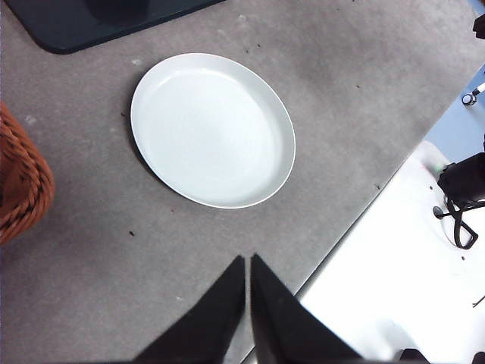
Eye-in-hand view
Tell me whether the tray seen at (69, 26) needs to go down or up in the image to reach the plate seen at (213, 129).
down
Is the plate seen at (213, 129) more than 10 inches wide?
No.
If the plate seen at (213, 129) were picked up and set down at the tray seen at (69, 26), which way would it have moved across the image: left or right?
left
